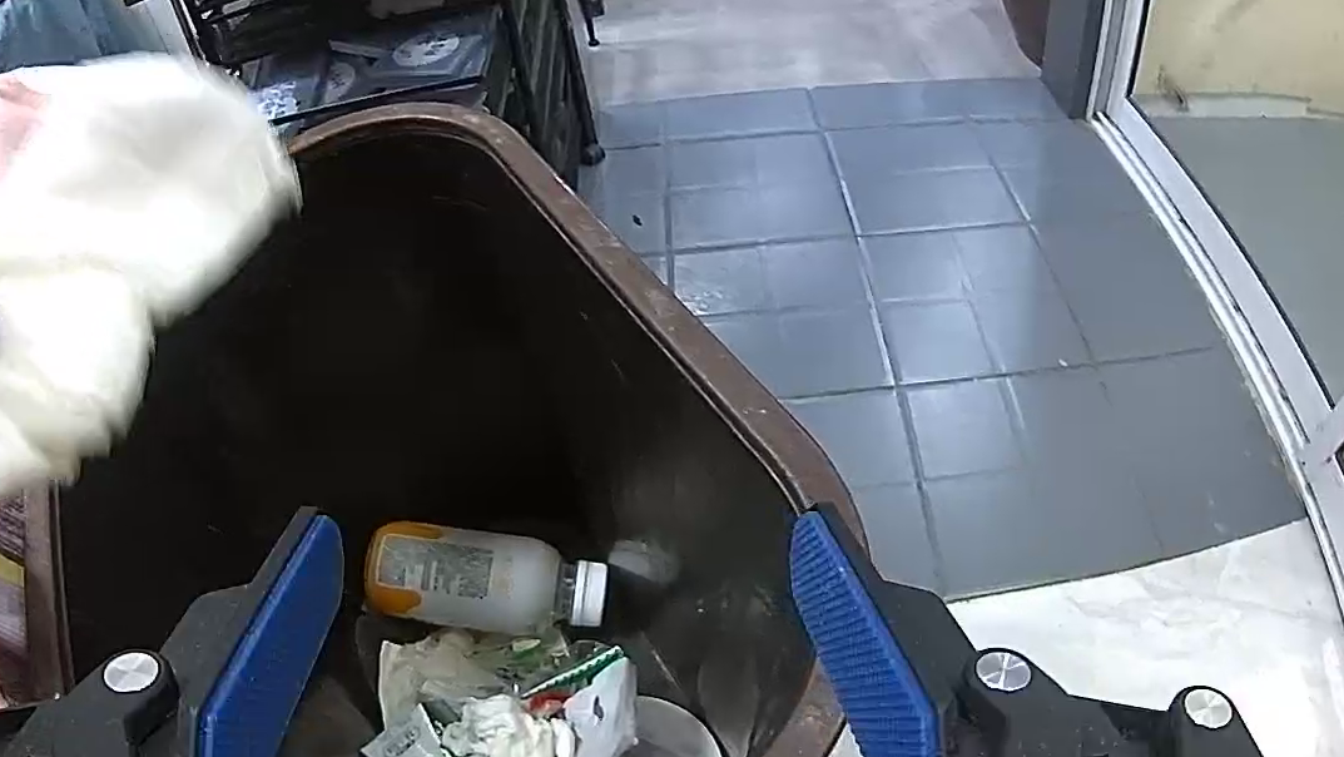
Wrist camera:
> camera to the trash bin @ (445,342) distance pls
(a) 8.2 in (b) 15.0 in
b
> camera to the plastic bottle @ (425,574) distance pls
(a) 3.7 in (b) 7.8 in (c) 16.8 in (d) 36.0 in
c
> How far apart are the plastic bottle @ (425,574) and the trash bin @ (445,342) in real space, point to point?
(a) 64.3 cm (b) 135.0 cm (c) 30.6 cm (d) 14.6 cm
d
